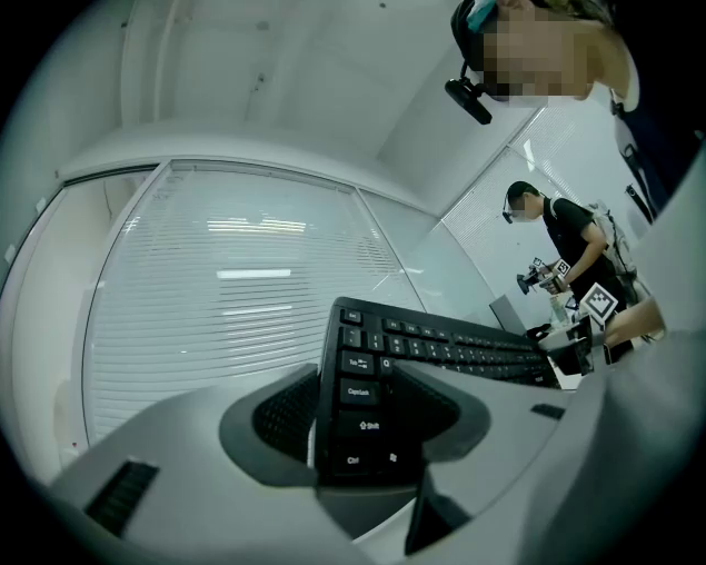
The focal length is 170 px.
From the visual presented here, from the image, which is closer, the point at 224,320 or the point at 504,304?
the point at 224,320

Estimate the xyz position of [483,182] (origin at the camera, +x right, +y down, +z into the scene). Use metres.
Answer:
(1.278, -0.981, 1.257)

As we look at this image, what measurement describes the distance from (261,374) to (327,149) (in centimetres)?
186.0

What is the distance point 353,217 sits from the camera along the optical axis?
93.9 centimetres

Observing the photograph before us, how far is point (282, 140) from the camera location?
1.093 metres

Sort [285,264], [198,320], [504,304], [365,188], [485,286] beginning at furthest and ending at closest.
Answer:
1. [485,286]
2. [365,188]
3. [504,304]
4. [285,264]
5. [198,320]

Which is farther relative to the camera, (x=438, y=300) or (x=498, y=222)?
(x=498, y=222)

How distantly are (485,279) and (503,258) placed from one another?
0.280 meters

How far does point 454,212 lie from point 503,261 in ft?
2.384

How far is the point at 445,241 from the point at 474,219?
1.559 feet

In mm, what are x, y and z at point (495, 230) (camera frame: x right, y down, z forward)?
(1366, -499, 1287)

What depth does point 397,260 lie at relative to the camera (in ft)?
2.841

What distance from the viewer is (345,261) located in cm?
69.0

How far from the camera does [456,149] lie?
1322mm

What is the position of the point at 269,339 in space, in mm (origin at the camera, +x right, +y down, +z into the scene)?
(-214, 147, 391)

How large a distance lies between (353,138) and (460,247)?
1783mm

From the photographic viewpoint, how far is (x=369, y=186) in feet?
4.036

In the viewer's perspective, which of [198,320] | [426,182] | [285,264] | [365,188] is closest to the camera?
[198,320]

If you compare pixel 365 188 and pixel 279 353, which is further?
pixel 365 188

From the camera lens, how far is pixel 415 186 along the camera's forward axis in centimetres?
185.1

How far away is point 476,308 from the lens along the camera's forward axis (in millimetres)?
1002

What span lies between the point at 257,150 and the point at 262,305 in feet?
3.531

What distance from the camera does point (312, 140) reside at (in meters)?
1.412
